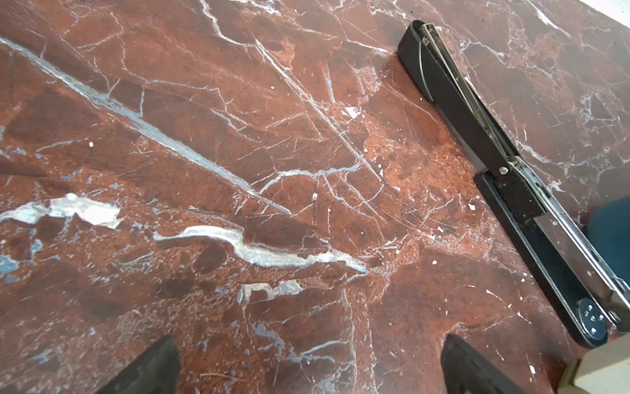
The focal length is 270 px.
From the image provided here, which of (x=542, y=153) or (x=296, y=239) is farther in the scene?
(x=542, y=153)

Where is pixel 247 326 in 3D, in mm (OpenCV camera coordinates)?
(-36, 66, 143)

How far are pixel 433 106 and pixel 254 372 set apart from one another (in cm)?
24.5

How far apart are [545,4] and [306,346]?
0.569 metres

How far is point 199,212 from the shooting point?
0.504 ft

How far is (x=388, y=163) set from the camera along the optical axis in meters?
0.212

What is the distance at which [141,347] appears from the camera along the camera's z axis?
0.125 meters

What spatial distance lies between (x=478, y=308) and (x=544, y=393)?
69mm

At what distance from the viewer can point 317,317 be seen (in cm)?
15.6

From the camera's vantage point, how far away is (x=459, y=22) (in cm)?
31.9

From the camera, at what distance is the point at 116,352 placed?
4.77 inches

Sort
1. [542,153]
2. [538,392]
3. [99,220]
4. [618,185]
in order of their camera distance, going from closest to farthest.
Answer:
1. [99,220]
2. [538,392]
3. [542,153]
4. [618,185]

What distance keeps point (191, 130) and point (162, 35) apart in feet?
0.239

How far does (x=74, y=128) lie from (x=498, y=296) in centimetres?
29.9

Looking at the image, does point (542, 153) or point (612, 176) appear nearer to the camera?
point (542, 153)

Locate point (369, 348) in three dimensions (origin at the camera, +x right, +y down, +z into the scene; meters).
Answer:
(0.032, 0.085, 0.160)

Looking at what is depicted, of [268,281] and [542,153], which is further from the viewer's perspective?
[542,153]

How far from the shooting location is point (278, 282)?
0.155 m

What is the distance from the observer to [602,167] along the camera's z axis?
31.4 centimetres

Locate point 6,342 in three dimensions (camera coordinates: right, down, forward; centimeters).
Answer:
(-13.2, 5.8, 11.0)

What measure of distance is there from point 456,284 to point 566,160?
0.219 m

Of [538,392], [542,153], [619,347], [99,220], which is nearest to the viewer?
[99,220]

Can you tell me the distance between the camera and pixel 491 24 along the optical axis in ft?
1.121
